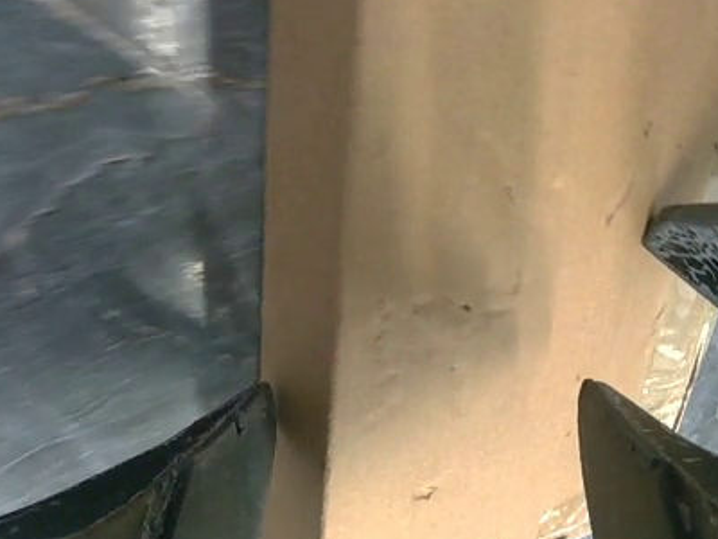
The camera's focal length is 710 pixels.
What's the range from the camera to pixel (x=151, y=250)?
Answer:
I'd estimate 136 mm.
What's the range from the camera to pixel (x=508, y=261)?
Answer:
I'd estimate 138 mm.
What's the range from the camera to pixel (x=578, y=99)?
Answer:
I'd estimate 130 mm.
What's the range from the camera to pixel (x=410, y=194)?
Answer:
I'd estimate 118 mm.
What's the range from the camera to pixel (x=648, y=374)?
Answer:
I'd estimate 190 mm.
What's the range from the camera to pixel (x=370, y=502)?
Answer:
I'd estimate 146 mm.
